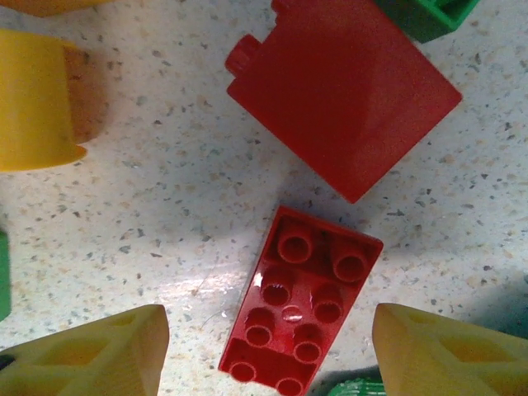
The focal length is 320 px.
Query: how do i move the hand so it points straight at the green brick at pixel x=426, y=20, left/right and up/down
No need to be exact.
Result: In the plane at right angles to the fingers, the tool must move to align with the green brick at pixel x=426, y=20 by 0.03 meters to the right and 0.08 meters up.
